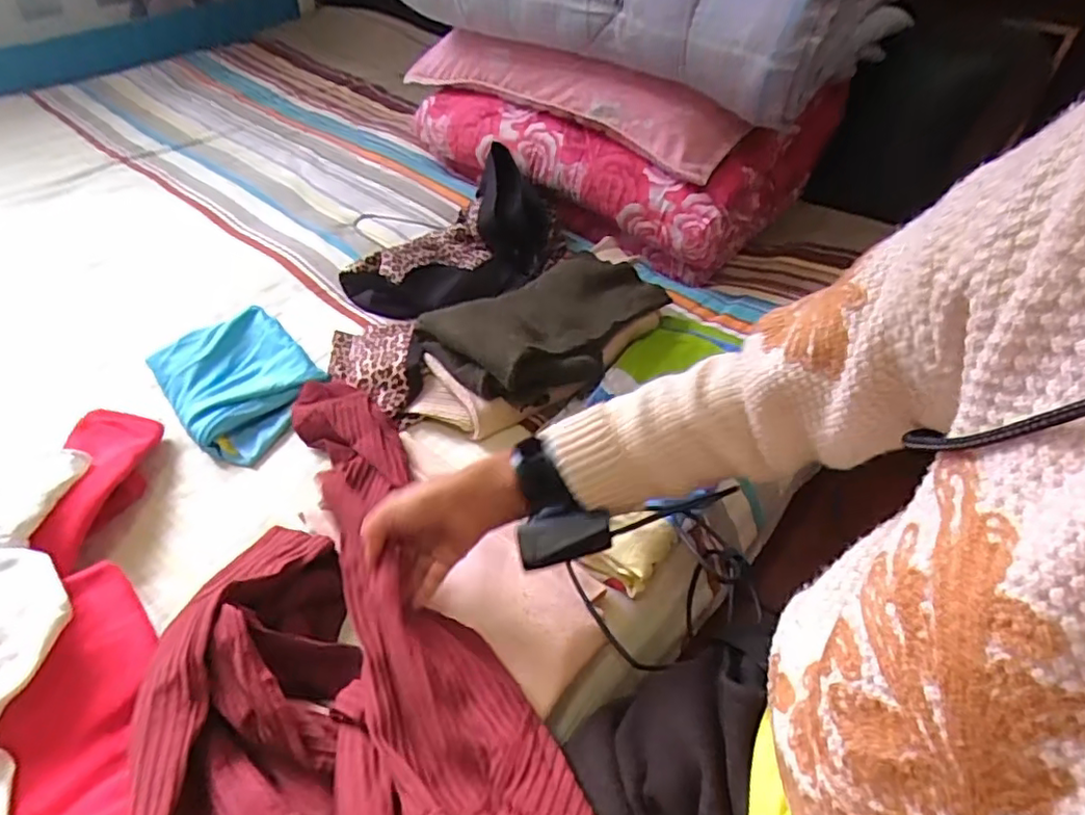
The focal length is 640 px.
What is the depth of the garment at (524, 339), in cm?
80.1
